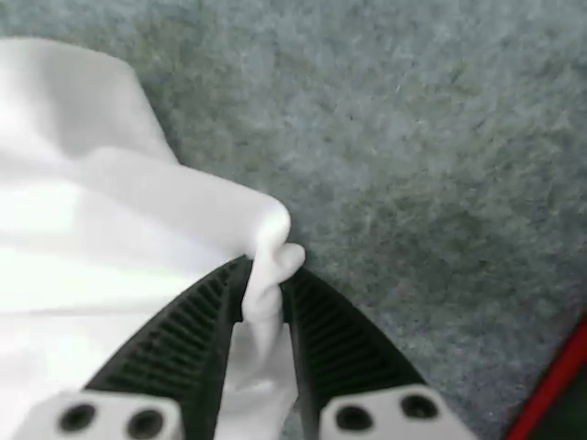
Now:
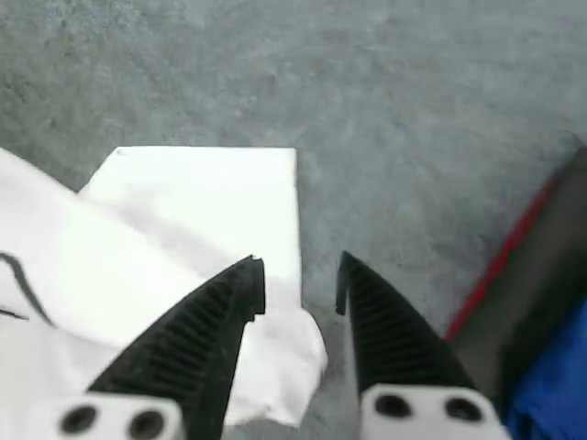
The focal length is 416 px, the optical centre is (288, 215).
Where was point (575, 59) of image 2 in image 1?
out of view
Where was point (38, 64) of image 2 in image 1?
out of view
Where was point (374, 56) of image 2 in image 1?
[271, 40]
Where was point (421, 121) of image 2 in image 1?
[401, 137]
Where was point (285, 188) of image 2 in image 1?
hidden
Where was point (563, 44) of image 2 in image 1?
out of view
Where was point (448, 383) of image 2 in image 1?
on the gripper
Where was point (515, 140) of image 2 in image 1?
out of view
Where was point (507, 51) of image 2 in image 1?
out of view
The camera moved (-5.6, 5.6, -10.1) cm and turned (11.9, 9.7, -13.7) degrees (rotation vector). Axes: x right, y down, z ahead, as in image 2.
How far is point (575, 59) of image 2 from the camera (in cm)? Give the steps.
In image 1: out of view, so can't triangulate
Depth by eye ≈ 21.0 cm
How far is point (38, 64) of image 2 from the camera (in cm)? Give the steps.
In image 1: out of view, so can't triangulate
Depth by eye ≈ 19.8 cm
